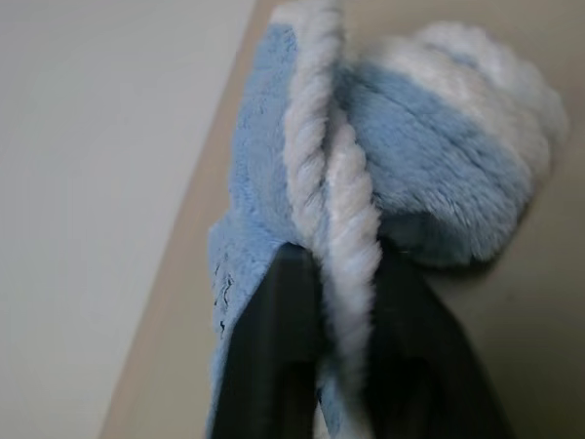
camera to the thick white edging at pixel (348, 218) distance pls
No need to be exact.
3 in.
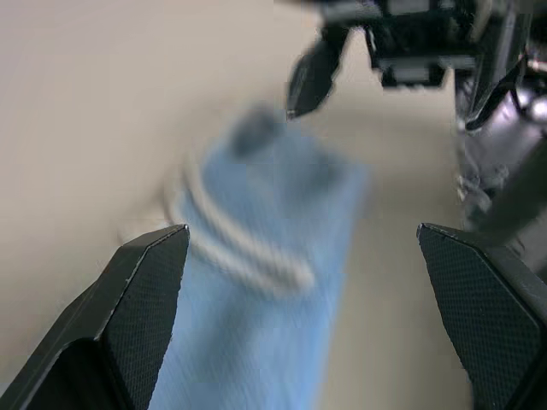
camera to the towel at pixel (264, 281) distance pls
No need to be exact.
8 in.
